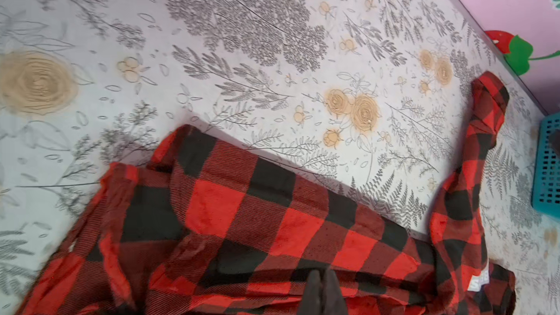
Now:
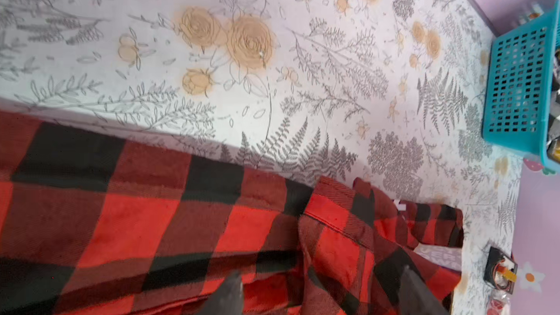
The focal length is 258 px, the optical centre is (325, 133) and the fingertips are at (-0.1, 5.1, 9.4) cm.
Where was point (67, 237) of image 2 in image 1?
[263, 234]
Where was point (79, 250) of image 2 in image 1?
[269, 243]
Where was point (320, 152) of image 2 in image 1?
[400, 199]
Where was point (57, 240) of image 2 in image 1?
[257, 234]
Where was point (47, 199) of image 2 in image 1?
[256, 206]
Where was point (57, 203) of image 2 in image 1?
[261, 210]
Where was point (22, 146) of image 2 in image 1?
[250, 171]
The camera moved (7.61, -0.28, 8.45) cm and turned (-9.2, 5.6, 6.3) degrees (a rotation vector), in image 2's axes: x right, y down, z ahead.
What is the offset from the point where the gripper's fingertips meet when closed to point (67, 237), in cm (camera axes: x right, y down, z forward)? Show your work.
Same point in image 1: (263, 234)
Lens distortion: small
Corrected for the turn = (263, 234) rotated by (9.2, -5.6, -6.3) degrees = (249, 198)
Shift in x = 249 - 67 = 182 px
Pixels from centre = 249 - 325 = -76 px
Depth = (focal length * move right - pixels from centre * move ahead) / shift = (258 * 7.61 - (-76) * 8.45) / 182 = (1963.38 - (-642.2)) / 182 = 2605.58 / 182 = 14.3 cm
Right of the camera ≈ -14.3 cm
Down from the camera ≈ 5.4 cm
From the fingertips = (right, down, depth) - fingertips = (-14.3, 5.4, 14.3) - (-0.1, 5.1, 9.4) = (-14.2, 0.3, 4.9) cm
Is that point where the fingertips would close? no
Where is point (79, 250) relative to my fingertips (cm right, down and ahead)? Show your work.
Same point in image 1: (269, 243)
Lens distortion: small
Corrected for the turn = (269, 243) rotated by (9.2, -5.6, -6.3) degrees = (256, 205)
Shift in x = 256 - 79 = 177 px
Pixels from centre = 256 - 325 = -69 px
Depth = (focal length * move right - pixels from centre * move ahead) / shift = (258 * 7.61 - (-69) * 8.45) / 177 = (1963.38 - (-583.05)) / 177 = 2546.43 / 177 = 14.4 cm
Right of the camera ≈ -13.7 cm
Down from the camera ≈ 6.1 cm
From the fingertips = (right, down, depth) - fingertips = (-13.7, 6.1, 14.4) - (-0.1, 5.1, 9.4) = (-13.6, 1.0, 5.0) cm
Is that point where the fingertips would close? no
